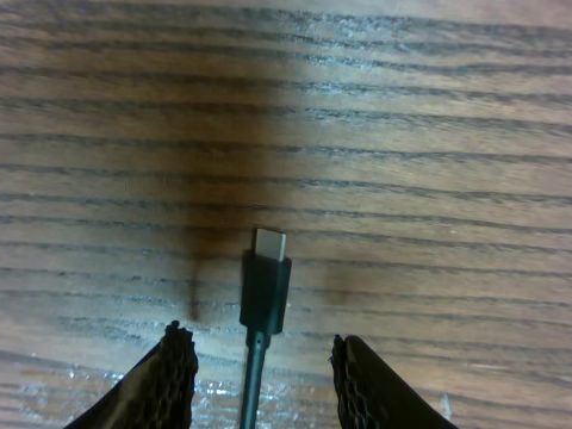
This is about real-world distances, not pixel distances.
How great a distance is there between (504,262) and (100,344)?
0.388 feet

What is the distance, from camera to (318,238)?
0.105 m

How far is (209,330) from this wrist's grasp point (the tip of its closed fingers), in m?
0.024

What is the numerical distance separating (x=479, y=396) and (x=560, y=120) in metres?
0.087

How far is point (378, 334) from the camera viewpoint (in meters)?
0.116

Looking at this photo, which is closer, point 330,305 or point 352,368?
point 352,368

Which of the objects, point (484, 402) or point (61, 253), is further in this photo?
point (484, 402)

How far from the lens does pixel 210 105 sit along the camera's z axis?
93mm

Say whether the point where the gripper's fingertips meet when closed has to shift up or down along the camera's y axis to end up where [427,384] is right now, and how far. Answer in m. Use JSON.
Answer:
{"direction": "down", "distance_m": 0.019}

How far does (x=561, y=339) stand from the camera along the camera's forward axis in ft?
0.407

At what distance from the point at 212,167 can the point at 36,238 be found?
0.162 feet

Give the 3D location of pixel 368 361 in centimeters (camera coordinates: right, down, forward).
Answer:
(1.6, 2.9, 7.7)

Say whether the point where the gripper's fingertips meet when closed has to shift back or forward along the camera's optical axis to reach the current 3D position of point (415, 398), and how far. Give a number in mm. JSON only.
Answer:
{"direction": "back", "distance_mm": 31}

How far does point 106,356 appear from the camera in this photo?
108mm

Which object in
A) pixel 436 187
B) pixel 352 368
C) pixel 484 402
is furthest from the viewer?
pixel 484 402

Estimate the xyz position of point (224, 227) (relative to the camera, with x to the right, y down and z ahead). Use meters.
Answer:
(-0.016, 0.003, 0.102)

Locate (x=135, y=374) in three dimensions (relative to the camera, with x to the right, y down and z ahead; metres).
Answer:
(-0.027, 0.029, 0.068)

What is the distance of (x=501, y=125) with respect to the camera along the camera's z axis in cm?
10.2

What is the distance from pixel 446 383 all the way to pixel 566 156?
76mm

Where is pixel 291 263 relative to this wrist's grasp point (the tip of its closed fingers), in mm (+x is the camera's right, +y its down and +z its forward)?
(5, -21, 11)

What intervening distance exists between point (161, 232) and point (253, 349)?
0.042 metres

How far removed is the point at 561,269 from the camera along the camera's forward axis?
11.7 centimetres

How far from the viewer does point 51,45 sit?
8.5 cm

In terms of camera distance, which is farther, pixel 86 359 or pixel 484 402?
pixel 484 402

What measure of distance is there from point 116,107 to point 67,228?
0.110ft

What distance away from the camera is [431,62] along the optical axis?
9.6 centimetres

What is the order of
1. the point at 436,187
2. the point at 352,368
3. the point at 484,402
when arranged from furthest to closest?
the point at 484,402, the point at 436,187, the point at 352,368
